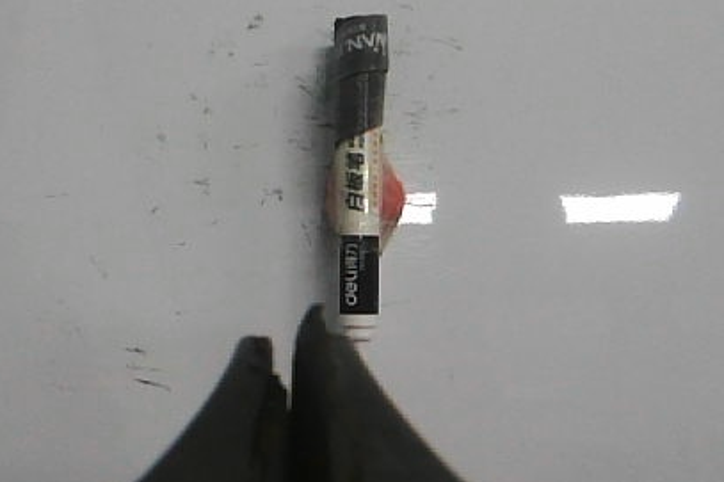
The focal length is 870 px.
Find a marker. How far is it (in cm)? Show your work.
Position in the image: (358, 34)
Edge pixels: (333, 177), (381, 178)
Size in pixels = sqrt((381 - 333)^2 + (178 - 177)^2) = 48 px
Real size ≈ 1.7 cm
Depth = focal length * real size / size in pixels = 870 * 1.7 / 48 = 30.8 cm
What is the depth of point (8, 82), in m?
0.341
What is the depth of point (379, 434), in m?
0.088
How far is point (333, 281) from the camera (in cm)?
33.2
